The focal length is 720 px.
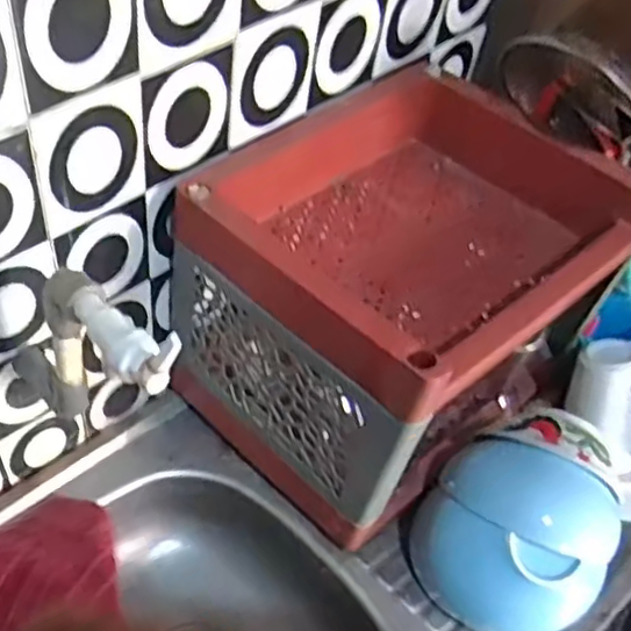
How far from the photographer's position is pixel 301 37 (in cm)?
70.9

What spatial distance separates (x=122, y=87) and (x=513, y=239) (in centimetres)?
40.9

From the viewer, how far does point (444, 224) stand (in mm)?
798

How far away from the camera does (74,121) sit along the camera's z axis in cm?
55.6

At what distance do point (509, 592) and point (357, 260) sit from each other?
1.138 ft

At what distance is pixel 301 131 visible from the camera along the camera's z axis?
2.786 feet

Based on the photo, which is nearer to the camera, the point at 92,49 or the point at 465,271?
the point at 92,49

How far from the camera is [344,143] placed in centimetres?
85.4

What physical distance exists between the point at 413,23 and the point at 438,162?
0.137 m

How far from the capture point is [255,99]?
69.9 cm

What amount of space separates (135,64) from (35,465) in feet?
1.367

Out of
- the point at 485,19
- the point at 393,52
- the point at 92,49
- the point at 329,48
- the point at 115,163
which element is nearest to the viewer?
the point at 92,49

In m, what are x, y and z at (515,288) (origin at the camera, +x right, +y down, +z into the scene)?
(0.181, -0.017, 0.730)

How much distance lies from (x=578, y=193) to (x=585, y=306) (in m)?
0.134

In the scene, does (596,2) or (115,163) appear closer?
(115,163)

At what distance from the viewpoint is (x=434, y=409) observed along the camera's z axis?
1.873 feet

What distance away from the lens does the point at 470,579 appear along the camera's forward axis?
0.694m

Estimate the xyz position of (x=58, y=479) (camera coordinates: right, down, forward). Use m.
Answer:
(-0.281, 0.178, 0.736)

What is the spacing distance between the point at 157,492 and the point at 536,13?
2.214 feet

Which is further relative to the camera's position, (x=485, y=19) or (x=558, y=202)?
(x=485, y=19)

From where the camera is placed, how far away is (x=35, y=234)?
0.575 m

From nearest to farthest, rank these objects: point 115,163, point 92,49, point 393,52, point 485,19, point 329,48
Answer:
1. point 92,49
2. point 115,163
3. point 329,48
4. point 393,52
5. point 485,19

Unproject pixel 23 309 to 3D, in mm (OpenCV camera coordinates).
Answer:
(-251, -5, 598)
